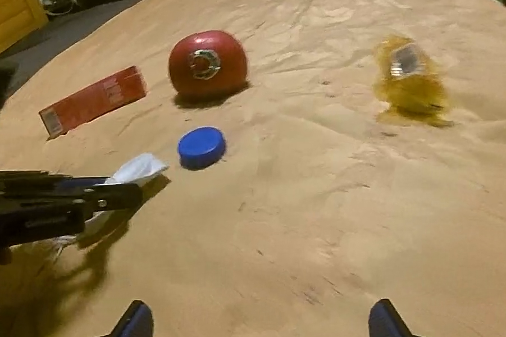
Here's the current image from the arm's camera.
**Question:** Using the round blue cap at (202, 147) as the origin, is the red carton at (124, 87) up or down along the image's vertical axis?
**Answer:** Up

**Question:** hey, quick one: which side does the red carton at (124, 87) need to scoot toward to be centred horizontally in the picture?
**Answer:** Right

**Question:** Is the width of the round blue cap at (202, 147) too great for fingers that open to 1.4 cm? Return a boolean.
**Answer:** True

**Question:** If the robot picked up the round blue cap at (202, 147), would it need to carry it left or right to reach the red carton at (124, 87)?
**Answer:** Left

